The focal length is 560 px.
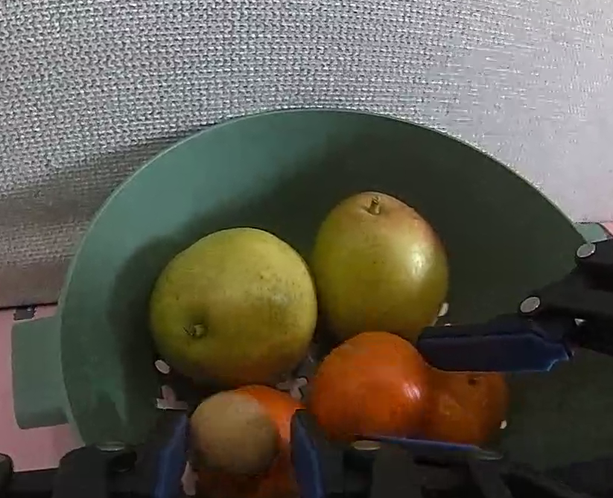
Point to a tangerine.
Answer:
(258, 484)

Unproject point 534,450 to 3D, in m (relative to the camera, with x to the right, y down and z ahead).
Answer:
(0.088, 0.074, 0.187)

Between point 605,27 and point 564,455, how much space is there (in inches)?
8.52

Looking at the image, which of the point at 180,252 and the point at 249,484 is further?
the point at 180,252

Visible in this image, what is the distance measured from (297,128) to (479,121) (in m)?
0.097

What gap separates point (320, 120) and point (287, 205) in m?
0.039

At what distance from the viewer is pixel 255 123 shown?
8.46 inches

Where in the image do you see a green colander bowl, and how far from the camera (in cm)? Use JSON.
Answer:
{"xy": [459, 182], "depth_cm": 23.4}

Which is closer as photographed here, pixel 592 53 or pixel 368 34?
pixel 368 34

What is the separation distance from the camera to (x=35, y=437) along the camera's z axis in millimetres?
196

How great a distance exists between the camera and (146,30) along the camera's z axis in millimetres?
183

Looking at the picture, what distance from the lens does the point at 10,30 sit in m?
0.163

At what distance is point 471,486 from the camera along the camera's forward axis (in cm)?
8.8

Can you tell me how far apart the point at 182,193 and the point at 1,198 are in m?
0.076

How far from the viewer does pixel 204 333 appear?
18.1 cm

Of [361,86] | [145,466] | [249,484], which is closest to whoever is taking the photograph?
[145,466]

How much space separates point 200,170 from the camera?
0.208 m

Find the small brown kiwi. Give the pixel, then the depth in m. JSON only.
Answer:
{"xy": [235, 435], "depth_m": 0.145}

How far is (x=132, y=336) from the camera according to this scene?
193 millimetres

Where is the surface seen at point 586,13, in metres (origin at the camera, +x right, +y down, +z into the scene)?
(0.146, -0.121, 0.241)
